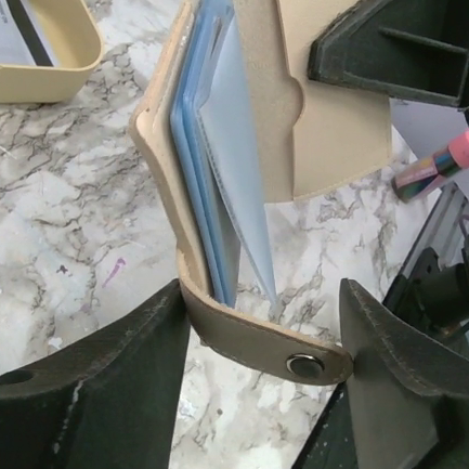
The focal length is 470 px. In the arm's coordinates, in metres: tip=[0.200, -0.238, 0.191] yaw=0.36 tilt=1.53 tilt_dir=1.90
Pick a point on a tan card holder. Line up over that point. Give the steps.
Tan card holder: pixel (322, 122)
Going straight down, the gripper lands at: (67, 417)
Error right in the image ≈ 0.018 m
Error up in the image ≈ 0.083 m
Image right, in the arm's axes = (cos(yaw), sin(yaw)) = (cos(0.36), sin(0.36)) = (0.936, 0.352)
Image up, in the arm's axes = (-sin(yaw), cos(yaw)) = (-0.352, 0.936)
Move = error right * image right + error up * image up = 0.018 * (0.936, 0.352) + 0.083 * (-0.352, 0.936) = (-0.012, 0.084) m
Target = tip + move = (0.200, -0.238) + (-0.012, 0.084) = (0.188, -0.154) m
Distance to move = sqrt((-0.012)^2 + 0.084^2) = 0.085 m
Lined up before the move (within 0.02 m)? 0.085 >= 0.02, so no
